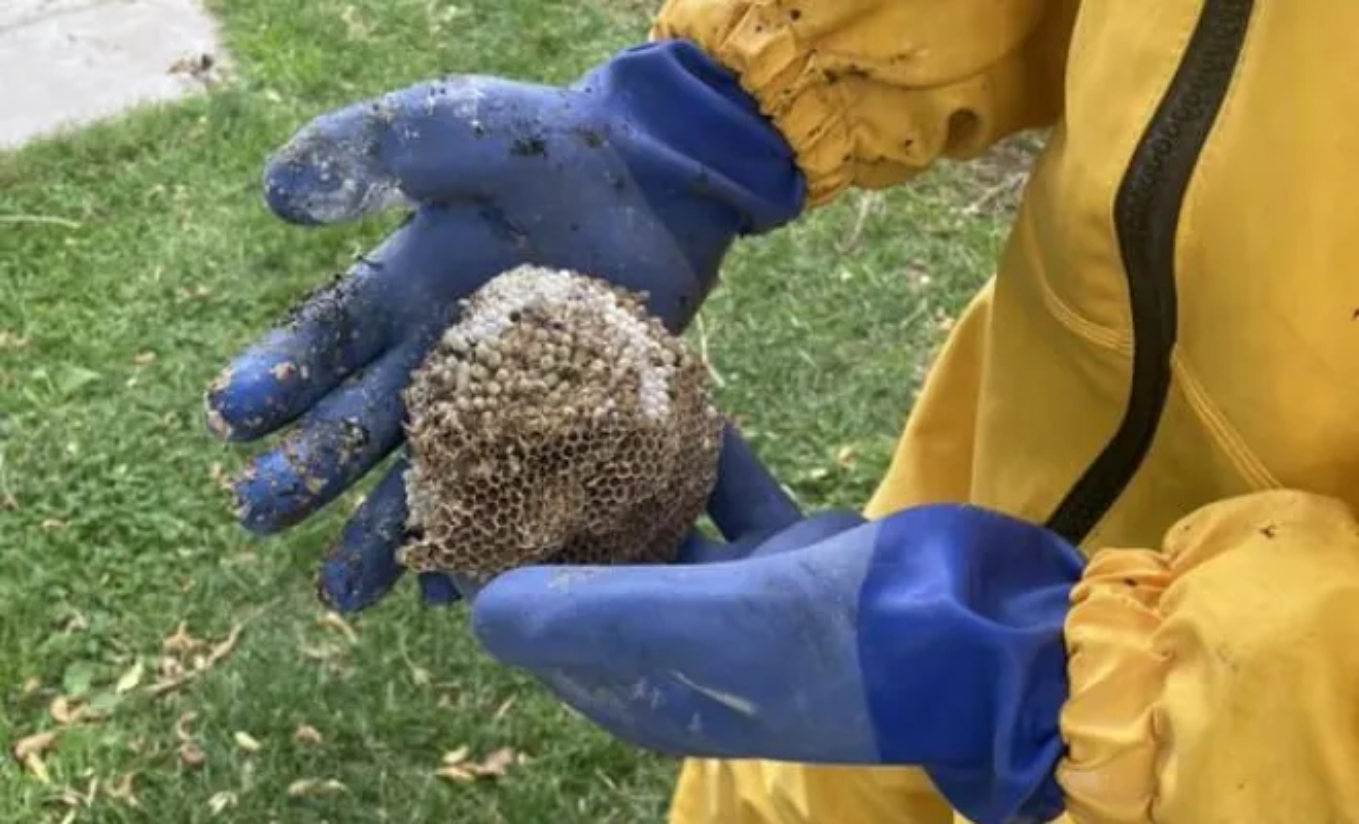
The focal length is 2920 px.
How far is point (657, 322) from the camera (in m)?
1.156
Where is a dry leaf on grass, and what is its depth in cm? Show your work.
Position in the image: (476, 767)
Edges: (435, 771), (526, 759)
Size in the image = sqrt((526 - 435)^2 + (771 - 759)^2) = 92 px
Real size: about 5.5 cm
Depth = focal length * real size / size in the image = 2920 * 5.5 / 92 = 174.6 cm
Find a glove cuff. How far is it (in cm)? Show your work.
Position in the image: (699, 139)
Edges: (610, 60), (791, 219)
Size in the image = sqrt((791 - 610)^2 + (219 - 60)^2) = 241 px
Real size: about 9.6 cm
Depth = focal length * real size / size in the image = 2920 * 9.6 / 241 = 116.3 cm
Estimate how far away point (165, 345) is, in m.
2.057
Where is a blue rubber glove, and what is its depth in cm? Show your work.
Position in the image: (466, 227)
Edges: (235, 491), (717, 66)
Size in the image = sqrt((717 - 235)^2 + (491 - 66)^2) = 643 px
Real size: about 25.4 cm
Depth = focal length * real size / size in the image = 2920 * 25.4 / 643 = 115.3 cm
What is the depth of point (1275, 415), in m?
0.943
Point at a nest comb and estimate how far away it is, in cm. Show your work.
Position in the image: (556, 431)
Edges: (408, 509), (701, 361)
Size in the image = sqrt((701 - 408)^2 + (509 - 361)^2) = 328 px
Real size: about 12.8 cm
Depth = focal length * real size / size in the image = 2920 * 12.8 / 328 = 114.0 cm
